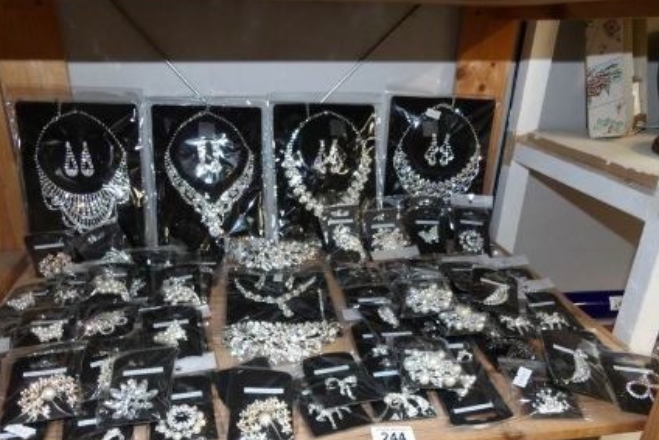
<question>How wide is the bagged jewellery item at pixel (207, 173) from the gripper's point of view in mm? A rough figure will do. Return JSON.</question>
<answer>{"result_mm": 163}</answer>
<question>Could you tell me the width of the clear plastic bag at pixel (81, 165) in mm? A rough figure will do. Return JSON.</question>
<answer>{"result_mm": 205}</answer>
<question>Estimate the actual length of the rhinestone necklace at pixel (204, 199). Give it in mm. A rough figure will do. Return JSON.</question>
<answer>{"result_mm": 193}</answer>
